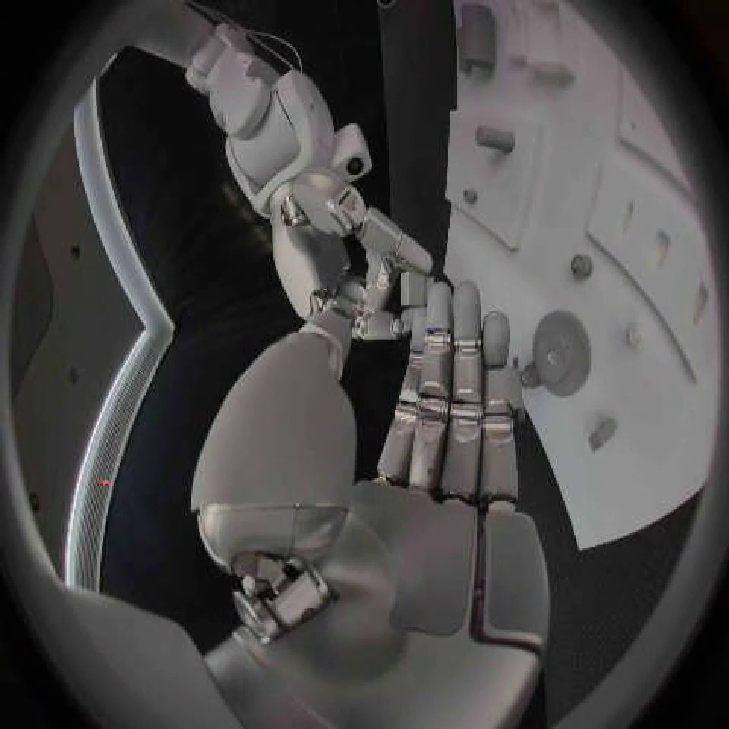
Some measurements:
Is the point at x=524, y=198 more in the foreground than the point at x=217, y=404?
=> yes
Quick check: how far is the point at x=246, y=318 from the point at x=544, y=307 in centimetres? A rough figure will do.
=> approximately 142 cm
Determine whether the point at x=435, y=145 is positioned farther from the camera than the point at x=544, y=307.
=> yes
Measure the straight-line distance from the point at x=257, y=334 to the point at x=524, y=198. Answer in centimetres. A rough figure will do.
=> approximately 121 cm
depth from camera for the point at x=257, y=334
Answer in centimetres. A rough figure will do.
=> approximately 107 cm
